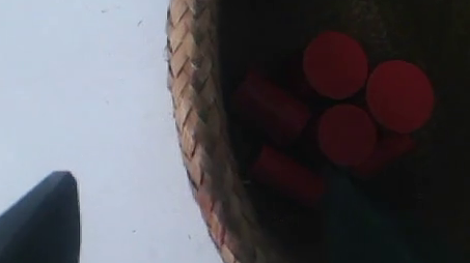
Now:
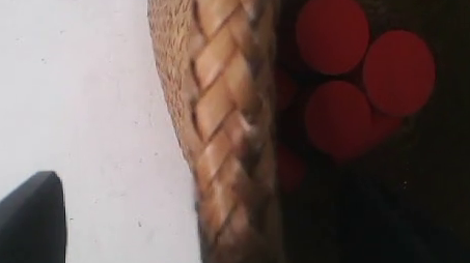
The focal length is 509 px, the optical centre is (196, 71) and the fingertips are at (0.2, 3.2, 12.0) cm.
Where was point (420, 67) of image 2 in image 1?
[418, 89]
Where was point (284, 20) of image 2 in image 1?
[294, 56]
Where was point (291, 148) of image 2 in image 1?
[310, 168]
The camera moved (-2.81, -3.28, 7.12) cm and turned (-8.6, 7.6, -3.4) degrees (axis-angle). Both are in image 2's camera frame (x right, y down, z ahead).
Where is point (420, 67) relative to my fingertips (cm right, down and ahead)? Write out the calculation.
Same point in image 1: (418, 89)
Lens distortion: small
Without the rotation = (418, 89) rotated by (8.6, -7.6, 3.4) degrees = (343, 24)
Parallax in x = 343 − 420 = -77 px
Pixels from centre = 343 − 196 = 147 px
Depth = (focal length × move right − pixels from centre × move ahead) / parallax = (509 × (-2.81) − 147 × 7.12) / (-77) = (-1430.29 − 1046.64) / (-77) = -2476.93 / (-77) = 32.2 cm
Right of the camera ≈ 14.0 cm
Down from the camera ≈ -0.2 cm
Offset = (right, down, depth) − fingertips = (14.0, -0.2, 32.2) − (0.2, 3.2, 12.0) = (13.8, -3.4, 20.2) cm
Between the fingers? no
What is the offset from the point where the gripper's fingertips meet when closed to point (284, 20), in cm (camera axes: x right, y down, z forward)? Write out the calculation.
Same point in image 1: (294, 56)
Lens distortion: small
Without the rotation = (294, 56) rotated by (8.6, -7.6, 3.4) degrees = (229, -17)
Parallax in x = 229 − 284 = -55 px
Pixels from centre = 229 − 196 = 33 px
Depth = (focal length × move right − pixels from centre × move ahead) / parallax = (509 × (-2.81) − 33 × 7.12) / (-55) = (-1430.29 − 234.96) / (-55) = -1665.25 / (-55) = 30.3 cm
Right of the camera = (x − centre x) × depth / focal length = (284 − 196) × 30.3 / 509 = 5.2 cm
Down from the camera = (y − centre y) × depth / focal length = (20 − 71) × 30.3 / 509 = -3.0 cm
Offset = (right, down, depth) − fingertips = (5.2, -3.0, 30.3) − (0.2, 3.2, 12.0) = (5.0, -6.2, 18.3) cm
Between the fingers? no
